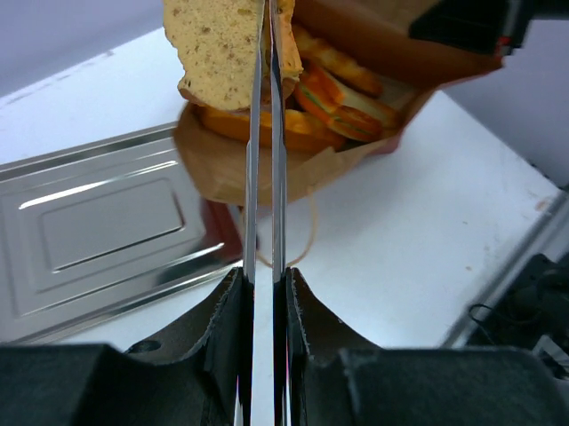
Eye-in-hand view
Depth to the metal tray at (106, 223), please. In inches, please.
About 18.5 inches
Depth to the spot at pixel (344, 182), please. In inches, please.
About 21.7 inches
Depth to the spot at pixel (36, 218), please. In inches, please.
About 18.0 inches
